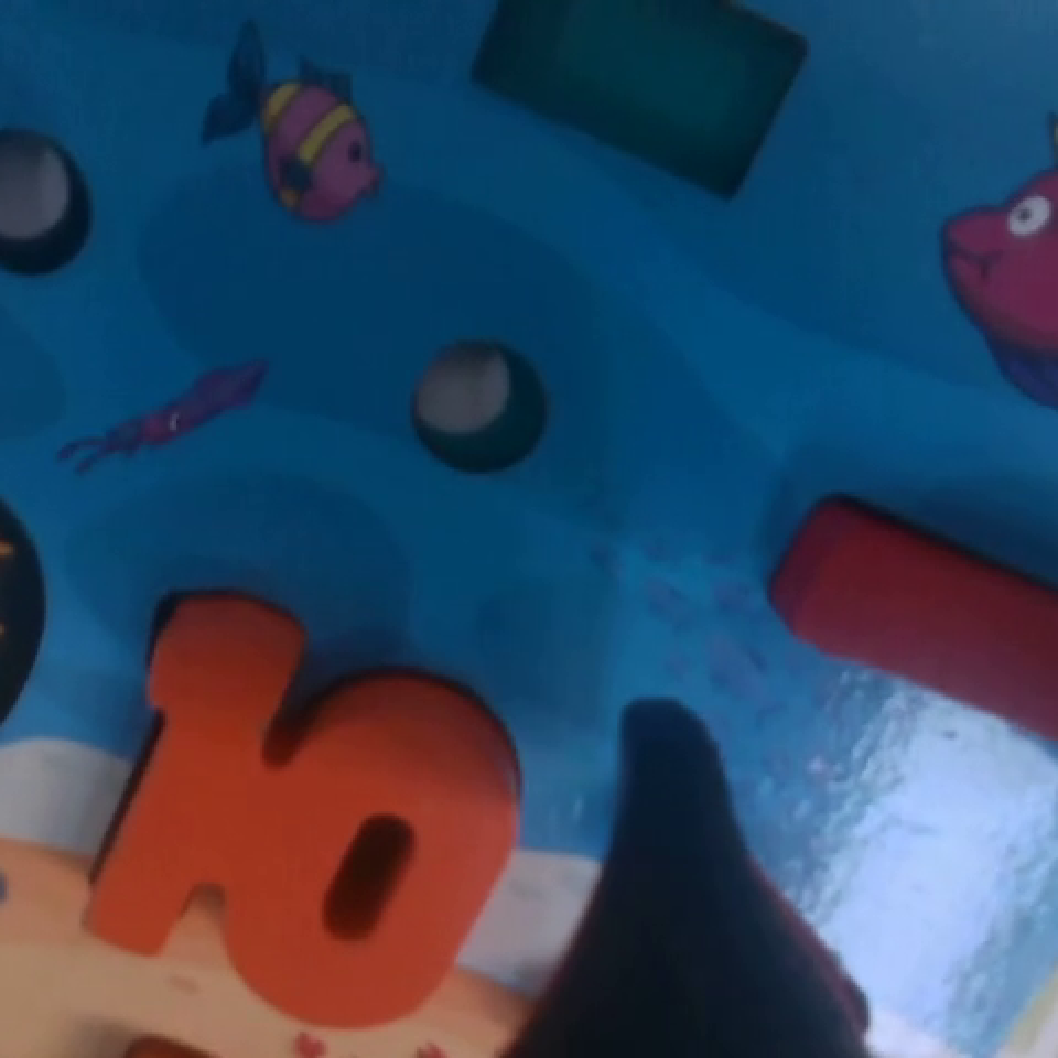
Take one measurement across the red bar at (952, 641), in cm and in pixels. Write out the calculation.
Real span ≈ 1.4 cm
Endpoints: (932, 689), (987, 561)
Span in the image = √((987 - 932)² + (689 - 561)²) = 139 px
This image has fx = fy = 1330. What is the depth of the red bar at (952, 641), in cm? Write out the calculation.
Depth = focal length × real span / span in the image = 1330 × 1.4 / 139 = 13.4 cm
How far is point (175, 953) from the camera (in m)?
0.154
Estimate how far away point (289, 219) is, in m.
0.129
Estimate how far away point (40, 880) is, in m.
0.153
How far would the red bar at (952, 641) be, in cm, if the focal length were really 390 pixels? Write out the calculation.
Depth = focal length × real span / span in the image = 390 × 1.4 / 139 = 3.9 cm
